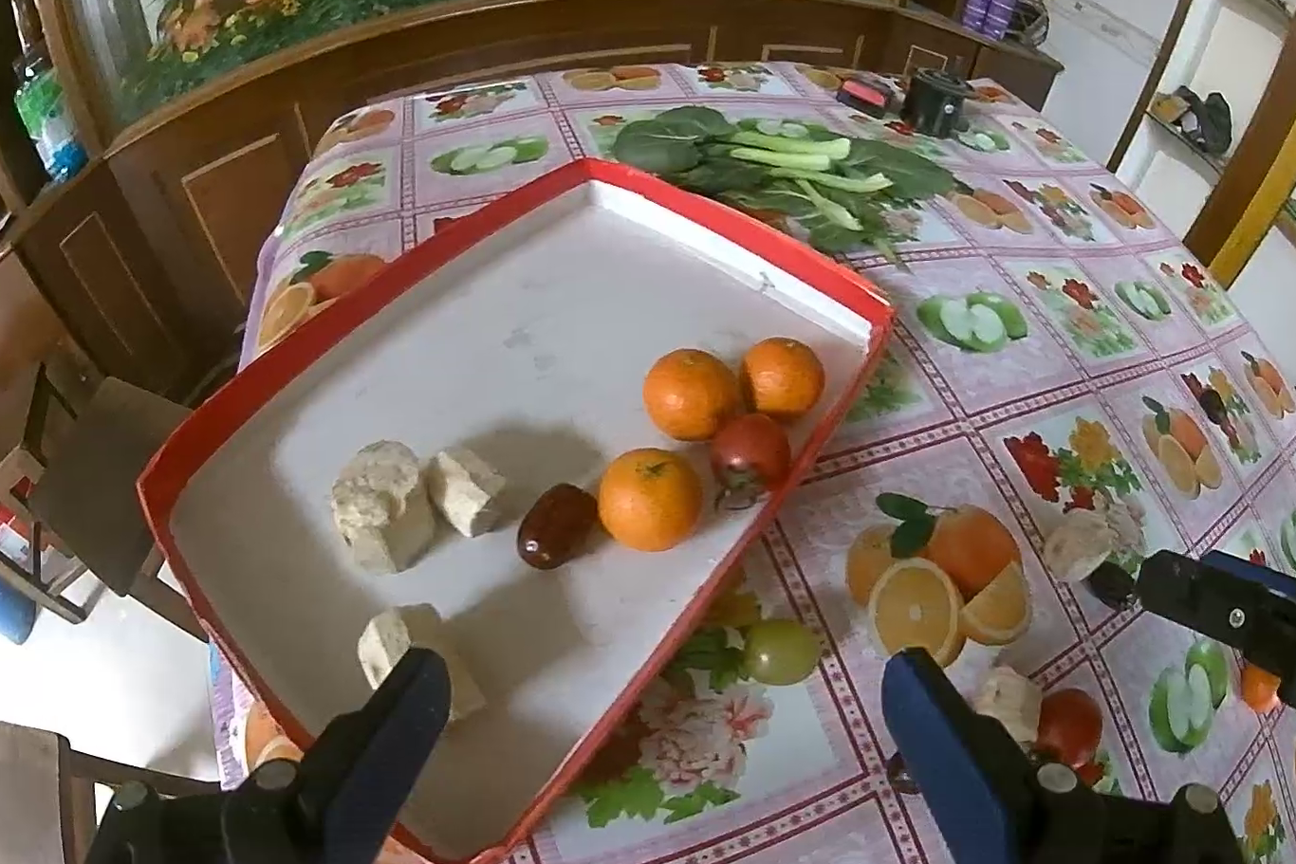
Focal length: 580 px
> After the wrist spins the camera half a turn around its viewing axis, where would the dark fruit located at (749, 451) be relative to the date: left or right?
left
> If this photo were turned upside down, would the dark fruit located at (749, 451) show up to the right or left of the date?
left
